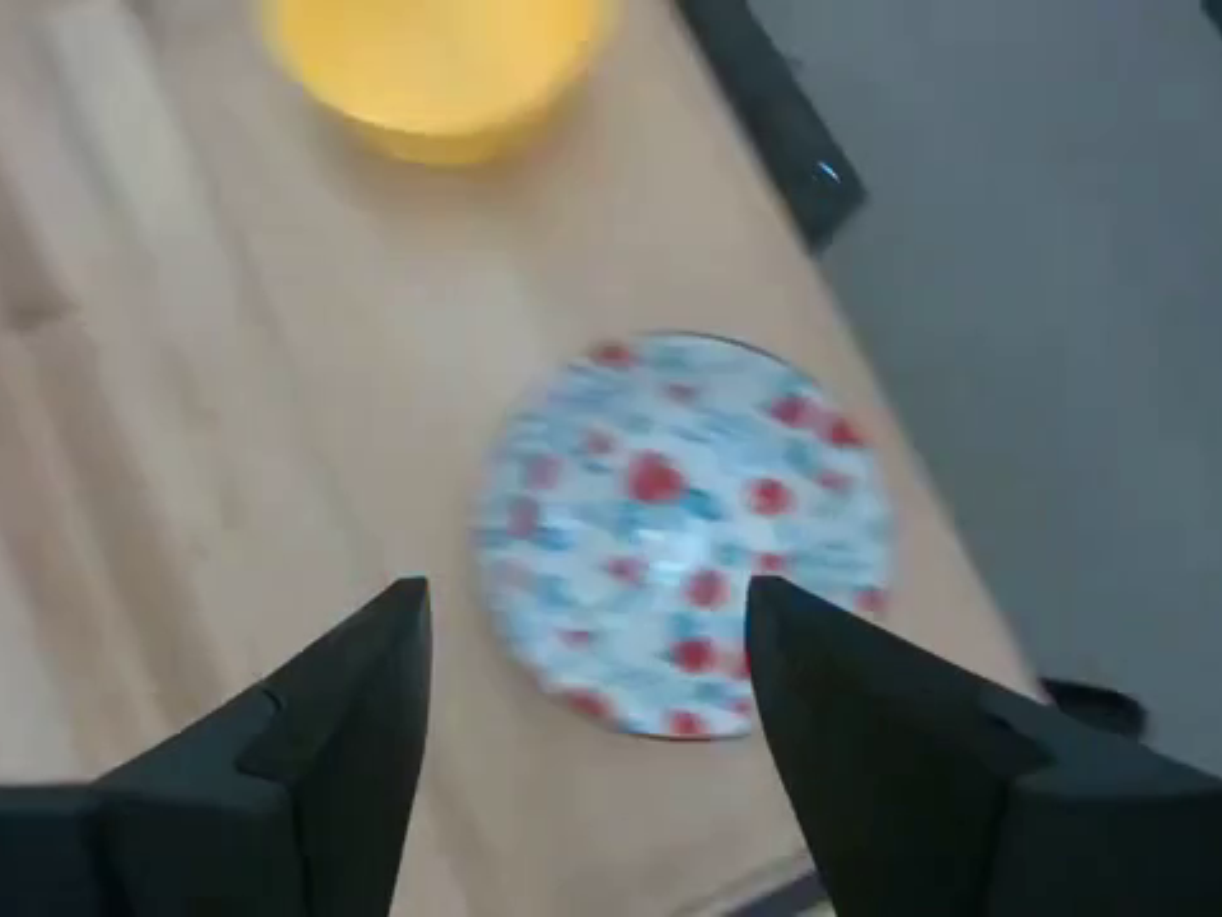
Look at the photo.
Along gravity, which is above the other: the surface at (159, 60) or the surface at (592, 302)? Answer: The surface at (592, 302).
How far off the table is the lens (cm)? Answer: Approx. 44.6 cm.
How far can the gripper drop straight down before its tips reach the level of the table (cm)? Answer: Approx. 33.5 cm.
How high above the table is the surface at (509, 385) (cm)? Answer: Approx. 14.7 cm.
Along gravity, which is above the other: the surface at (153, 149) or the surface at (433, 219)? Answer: The surface at (433, 219).
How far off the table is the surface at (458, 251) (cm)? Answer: Approx. 14.7 cm.
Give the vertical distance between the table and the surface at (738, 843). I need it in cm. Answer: Approx. 14.7 cm.
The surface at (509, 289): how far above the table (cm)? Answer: Approx. 14.7 cm.
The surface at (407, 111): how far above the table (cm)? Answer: Approx. 18.4 cm.
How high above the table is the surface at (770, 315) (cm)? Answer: Approx. 14.8 cm.
